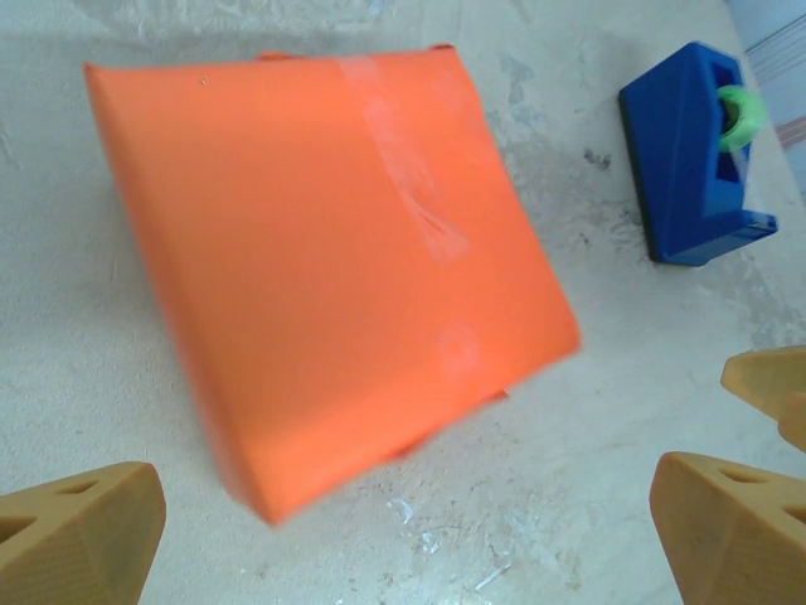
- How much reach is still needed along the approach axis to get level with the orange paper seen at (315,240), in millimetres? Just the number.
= 91
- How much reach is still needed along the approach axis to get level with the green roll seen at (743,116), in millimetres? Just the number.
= 297
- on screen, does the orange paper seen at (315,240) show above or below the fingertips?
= above
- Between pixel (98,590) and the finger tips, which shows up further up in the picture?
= the finger tips
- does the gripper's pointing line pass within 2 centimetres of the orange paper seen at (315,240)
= no
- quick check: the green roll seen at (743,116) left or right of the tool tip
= right
